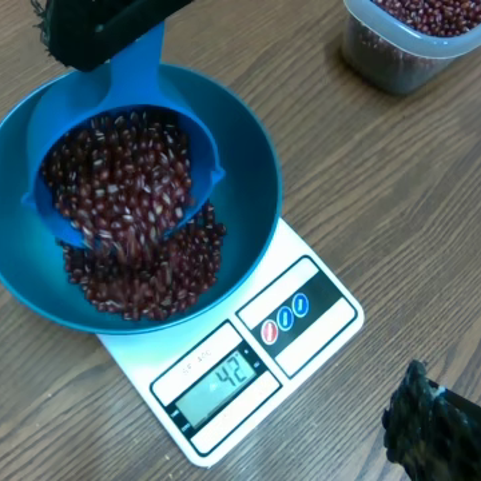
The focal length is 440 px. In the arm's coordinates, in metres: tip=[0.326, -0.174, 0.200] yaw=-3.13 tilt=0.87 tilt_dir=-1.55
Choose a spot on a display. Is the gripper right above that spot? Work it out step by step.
Display: pixel (207, 396)
Where the gripper would land: (189, 419)
Gap right in the image ≈ 0.011 m
Gap up in the image ≈ 0.014 m
Image right, in the arm's axes = (cos(yaw), sin(yaw)) = (cos(-3.13), sin(-3.13)) = (-1.000, -0.012)
Image up, in the arm's axes = (-sin(yaw), cos(yaw)) = (0.012, -1.000)
Move = gap right × image right + gap up × image up = 0.011 × (-1.000, -0.012) + 0.014 × (0.012, -1.000) = (-0.011, -0.014) m
Target = tip + move = (0.326, -0.174) + (-0.011, -0.014) = (0.315, -0.188) m
Length of the move = √((-0.011)² + (-0.014)²) = 0.018 m
Lined up (within 0.02 m)? 0.018 < 0.02, so yes
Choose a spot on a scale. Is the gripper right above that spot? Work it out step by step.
Scale: pixel (215, 368)
Where the gripper would land: (189, 419)
Gap right in the image ≈ 0.016 m
Gap up in the image ≈ 0.031 m
Image right, in the arm's axes = (cos(yaw), sin(yaw)) = (cos(-3.13), sin(-3.13)) = (-1.000, -0.012)
Image up, in the arm's axes = (-sin(yaw), cos(yaw)) = (0.012, -1.000)
Move = gap right × image right + gap up × image up = 0.016 × (-1.000, -0.012) + 0.031 × (0.012, -1.000) = (-0.016, -0.031) m
Target = tip + move = (0.326, -0.174) + (-0.016, -0.031) = (0.310, -0.205) m
Length of the move = √((-0.016)² + (-0.031)²) = 0.035 m
Lined up (within 0.02 m)? 0.035 ≥ 0.02, so no
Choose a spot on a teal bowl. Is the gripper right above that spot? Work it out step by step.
Teal bowl: pixel (23, 253)
Where the gripper would land: (189, 419)
Gap right in the image ≈ -0.101 m
Gap up in the image ≈ 0.089 m
Image right, in the arm's axes = (cos(yaw), sin(yaw)) = (cos(-3.13), sin(-3.13)) = (-1.000, -0.012)
Image up, in the arm's axes = (-sin(yaw), cos(yaw)) = (0.012, -1.000)
Move = gap right × image right + gap up × image up = -0.101 × (-1.000, -0.012) + 0.089 × (0.012, -1.000) = (0.102, -0.088) m
Target = tip + move = (0.326, -0.174) + (0.102, -0.088) = (0.428, -0.262) m
Length of the move = √(0.102² + (-0.088)²) = 0.135 m
Lined up (within 0.02 m)? 0.135 ≥ 0.02, so no
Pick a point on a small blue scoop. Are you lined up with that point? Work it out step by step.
Small blue scoop: pixel (91, 94)
Where the gripper would land: (189, 419)
Gap right in the image ≈ -0.037 m
Gap up in the image ≈ 0.103 m
Image right, in the arm's axes = (cos(yaw), sin(yaw)) = (cos(-3.13), sin(-3.13)) = (-1.000, -0.012)
Image up, in the arm's axes = (-sin(yaw), cos(yaw)) = (0.012, -1.000)
Move = gap right × image right + gap up × image up = -0.037 × (-1.000, -0.012) + 0.103 × (0.012, -1.000) = (0.038, -0.103) m
Target = tip + move = (0.326, -0.174) + (0.038, -0.103) = (0.364, -0.277) m
Length of the move = √(0.038² + (-0.103)²) = 0.110 m
Lined up (within 0.02 m)? 0.110 ≥ 0.02, so no
